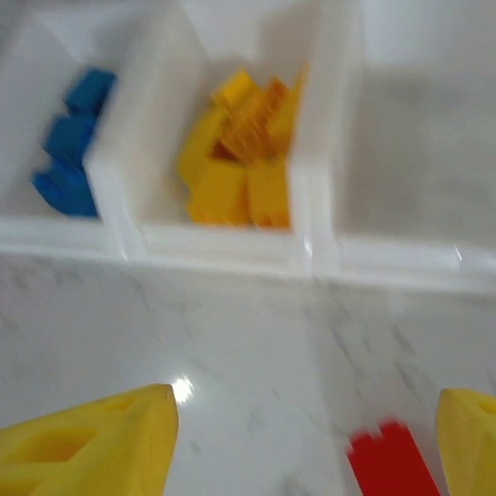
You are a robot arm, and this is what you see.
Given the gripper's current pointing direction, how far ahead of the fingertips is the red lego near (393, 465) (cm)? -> About 5.8 cm.
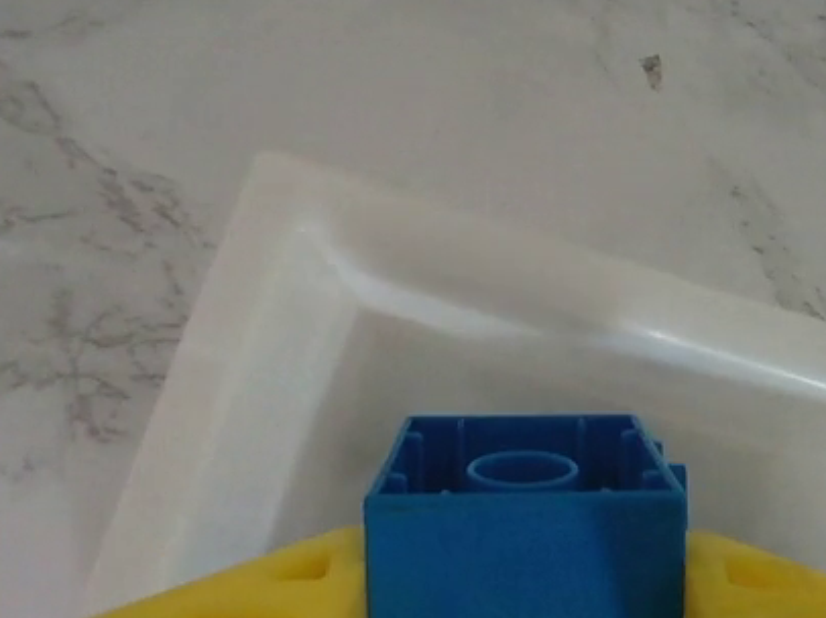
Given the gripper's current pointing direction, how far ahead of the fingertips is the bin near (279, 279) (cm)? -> About 3.3 cm.
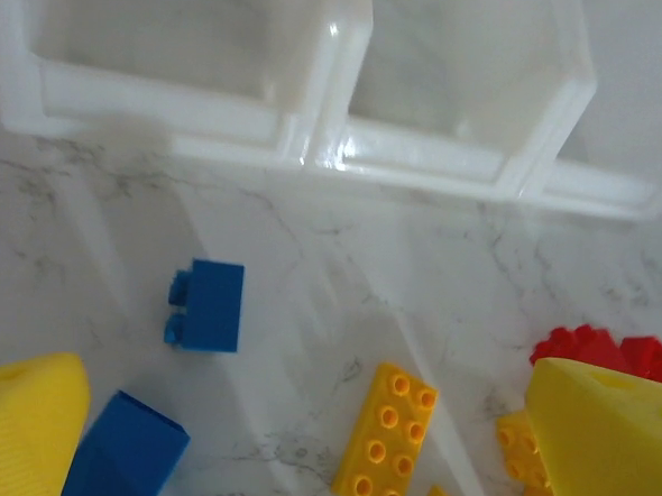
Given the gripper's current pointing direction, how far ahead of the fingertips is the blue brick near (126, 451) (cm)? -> About 2.4 cm.
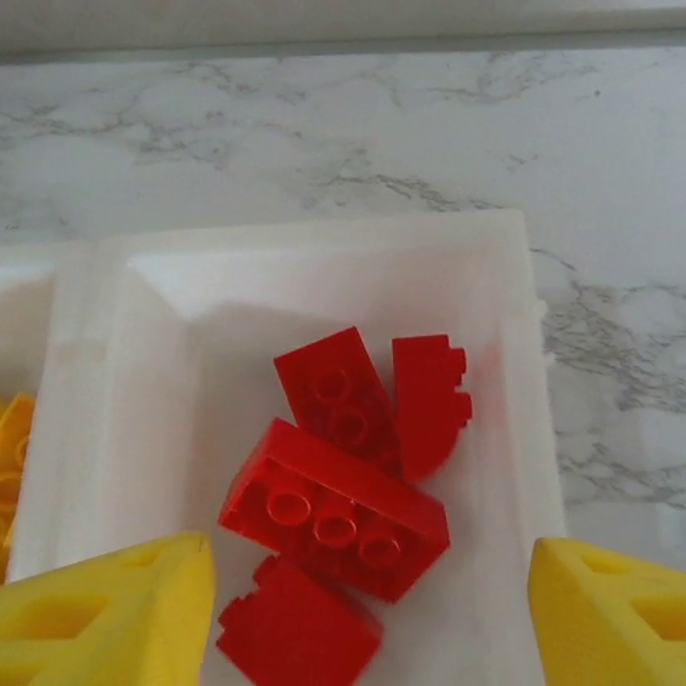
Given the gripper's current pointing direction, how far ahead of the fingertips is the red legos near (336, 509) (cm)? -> About 5.8 cm.
